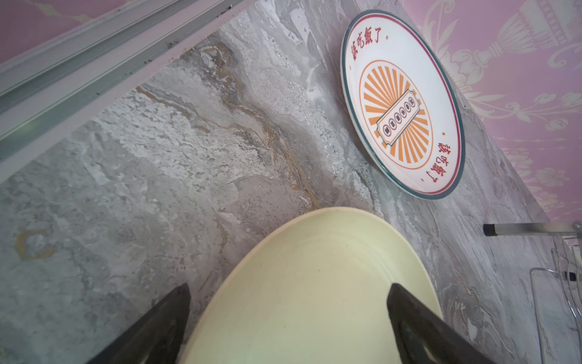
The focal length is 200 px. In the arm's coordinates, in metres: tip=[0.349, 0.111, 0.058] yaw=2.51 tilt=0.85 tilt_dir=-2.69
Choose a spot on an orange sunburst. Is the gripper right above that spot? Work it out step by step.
Orange sunburst: pixel (400, 104)
Where the gripper would land: (256, 277)
Gap right in the image ≈ 0.166 m
Gap up in the image ≈ 0.165 m
Image right, in the arm's axes = (cos(yaw), sin(yaw)) = (cos(2.51), sin(2.51)) = (-0.807, 0.590)
Image up, in the arm's axes = (-sin(yaw), cos(yaw)) = (-0.590, -0.807)
Move = gap right × image right + gap up × image up = 0.166 × (-0.807, 0.590) + 0.165 × (-0.590, -0.807) = (-0.231, -0.035) m
New position = tip + move = (0.349, 0.111) + (-0.231, -0.035) = (0.118, 0.076) m
Distance to move = √((-0.231)² + (-0.035)²) = 0.234 m
Lined up (within 0.02 m)? 0.234 ≥ 0.02, so no
